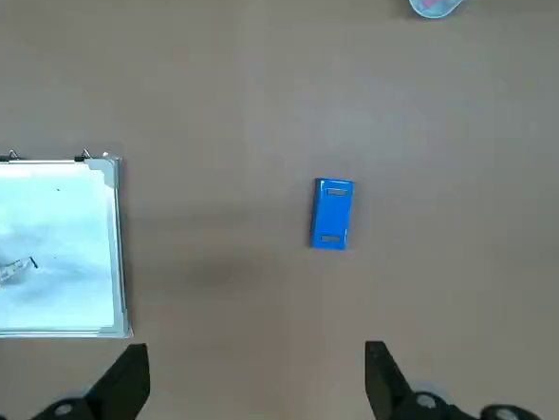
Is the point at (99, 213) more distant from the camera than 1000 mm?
No
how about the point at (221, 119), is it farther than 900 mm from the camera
No
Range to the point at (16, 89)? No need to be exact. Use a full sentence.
The distance between the lens and the point at (16, 89) is 575 mm.
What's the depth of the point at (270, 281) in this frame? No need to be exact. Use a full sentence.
The scene depth at the point at (270, 281) is 610 mm.
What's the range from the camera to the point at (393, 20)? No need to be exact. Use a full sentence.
In this image, the depth of the point at (393, 20) is roughly 560 mm.
